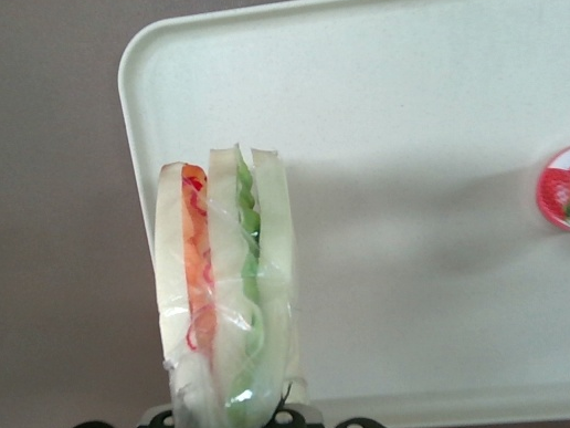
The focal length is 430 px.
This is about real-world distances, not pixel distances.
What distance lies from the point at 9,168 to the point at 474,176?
0.927 feet

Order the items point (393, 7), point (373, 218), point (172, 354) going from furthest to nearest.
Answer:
point (373, 218) → point (393, 7) → point (172, 354)

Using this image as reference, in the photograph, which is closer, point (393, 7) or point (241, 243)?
point (241, 243)

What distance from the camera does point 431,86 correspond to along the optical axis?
9.65 inches

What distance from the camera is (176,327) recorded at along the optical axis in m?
0.12

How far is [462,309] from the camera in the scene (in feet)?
0.91

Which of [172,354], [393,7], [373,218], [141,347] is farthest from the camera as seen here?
[141,347]

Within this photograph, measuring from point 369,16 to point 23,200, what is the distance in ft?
0.77

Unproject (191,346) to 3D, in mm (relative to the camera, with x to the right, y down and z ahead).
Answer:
(-26, 37, 118)

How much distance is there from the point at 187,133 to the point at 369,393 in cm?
20.8

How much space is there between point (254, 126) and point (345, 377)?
0.17m

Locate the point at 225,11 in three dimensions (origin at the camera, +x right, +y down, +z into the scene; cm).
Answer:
(-3.2, -10.8, 22.9)

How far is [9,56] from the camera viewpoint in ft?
0.80

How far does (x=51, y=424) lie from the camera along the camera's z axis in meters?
0.30

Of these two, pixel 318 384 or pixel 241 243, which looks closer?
pixel 241 243

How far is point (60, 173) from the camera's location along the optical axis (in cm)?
25.9

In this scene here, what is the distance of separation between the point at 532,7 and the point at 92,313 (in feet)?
1.04

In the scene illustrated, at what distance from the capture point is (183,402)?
4.35 inches

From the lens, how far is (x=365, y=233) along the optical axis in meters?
0.27

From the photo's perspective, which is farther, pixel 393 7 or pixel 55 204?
pixel 55 204

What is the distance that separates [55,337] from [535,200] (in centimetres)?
32.1

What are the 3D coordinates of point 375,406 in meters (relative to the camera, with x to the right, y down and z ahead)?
(0.062, 0.132, 0.292)

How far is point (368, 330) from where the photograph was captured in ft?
0.92
